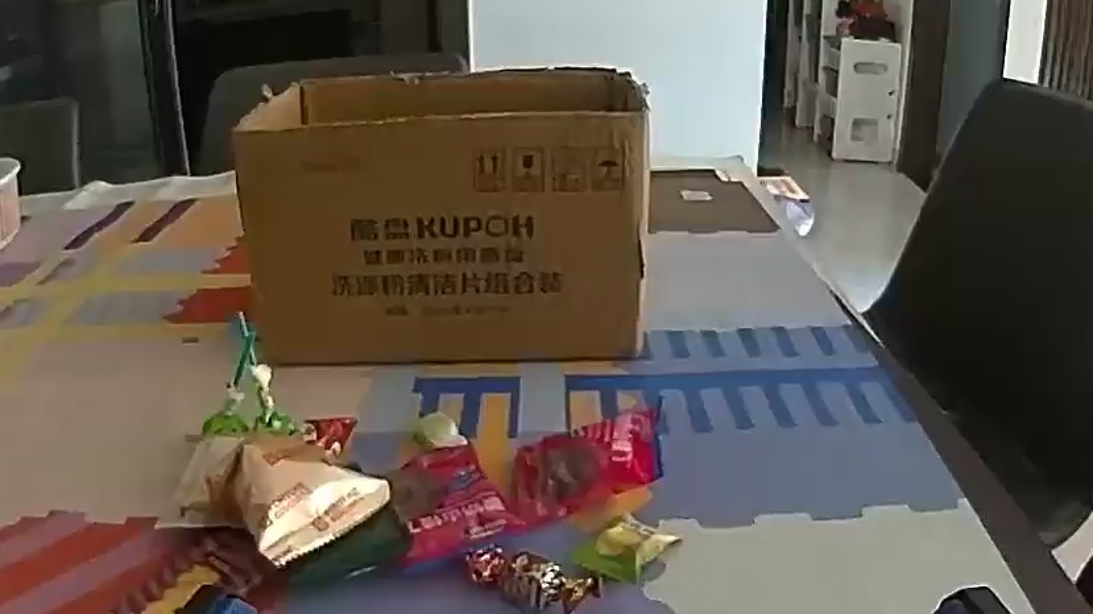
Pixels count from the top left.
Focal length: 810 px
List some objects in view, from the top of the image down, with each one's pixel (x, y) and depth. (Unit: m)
black chair: [234, 92]; 0.972 m
cardboard box: [496, 215]; 0.437 m
wrapped candy: [557, 476]; 0.357 m
beige snack packet: [286, 492]; 0.306 m
green snack packet: [379, 542]; 0.319 m
green snack packet: [625, 548]; 0.323 m

